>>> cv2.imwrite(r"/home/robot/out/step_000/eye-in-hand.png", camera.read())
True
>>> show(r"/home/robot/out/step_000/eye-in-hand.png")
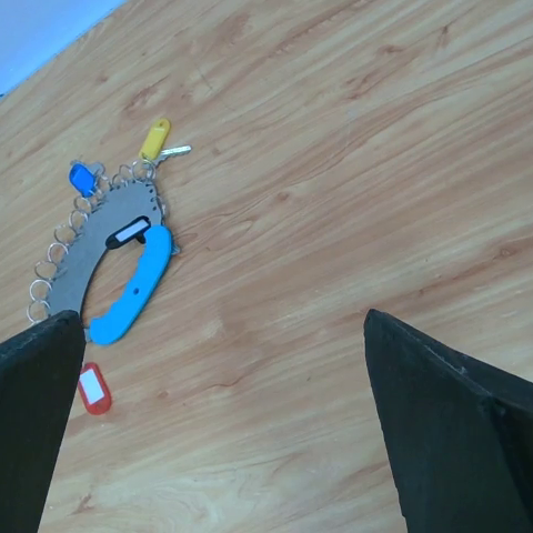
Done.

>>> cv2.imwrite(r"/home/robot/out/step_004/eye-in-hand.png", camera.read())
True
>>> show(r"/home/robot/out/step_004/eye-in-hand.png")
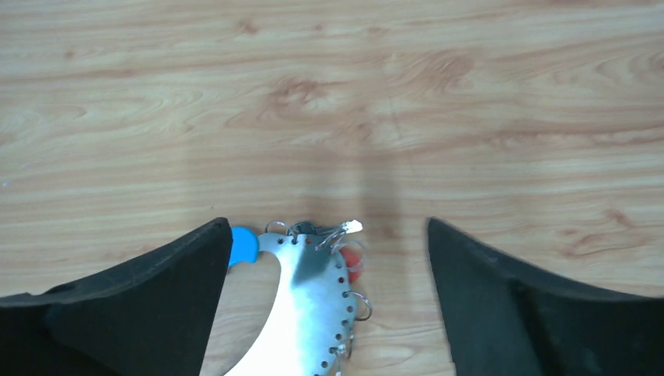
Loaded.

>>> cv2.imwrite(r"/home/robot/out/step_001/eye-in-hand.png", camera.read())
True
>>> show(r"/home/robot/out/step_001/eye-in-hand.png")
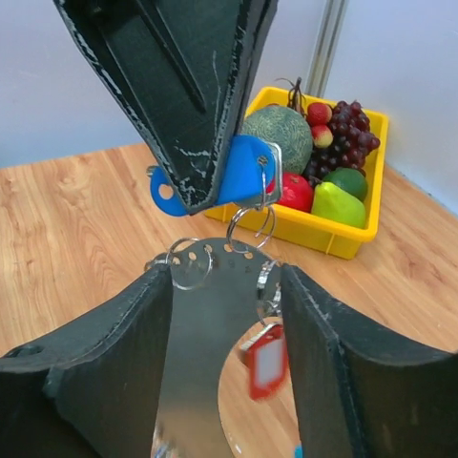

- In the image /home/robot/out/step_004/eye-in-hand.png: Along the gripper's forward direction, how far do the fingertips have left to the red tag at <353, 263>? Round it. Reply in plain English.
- The red tag at <353, 263> is 3 centimeters ahead.
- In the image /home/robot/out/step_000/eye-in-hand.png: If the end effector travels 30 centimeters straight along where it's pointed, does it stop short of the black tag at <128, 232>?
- no
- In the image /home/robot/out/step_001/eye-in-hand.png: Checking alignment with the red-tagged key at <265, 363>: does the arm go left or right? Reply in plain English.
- Right, I think.
